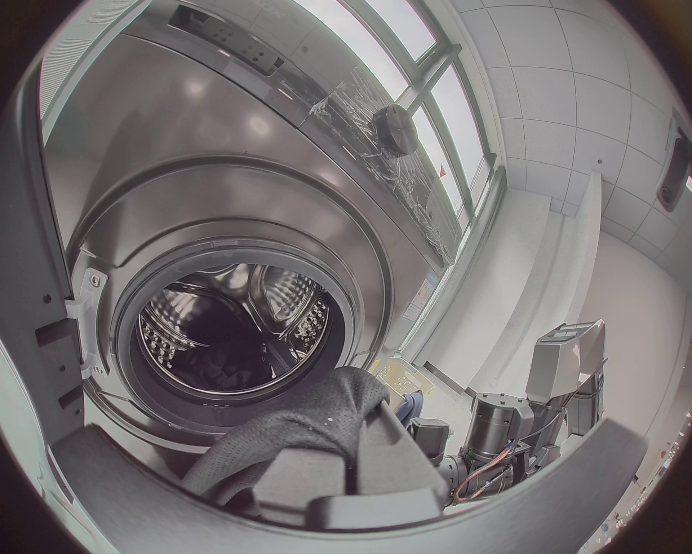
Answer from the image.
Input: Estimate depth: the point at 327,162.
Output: 0.154 m
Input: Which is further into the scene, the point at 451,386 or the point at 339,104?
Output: The point at 451,386
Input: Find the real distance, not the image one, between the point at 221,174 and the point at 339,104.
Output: 0.115 m
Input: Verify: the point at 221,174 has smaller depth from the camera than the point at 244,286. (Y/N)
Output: Y
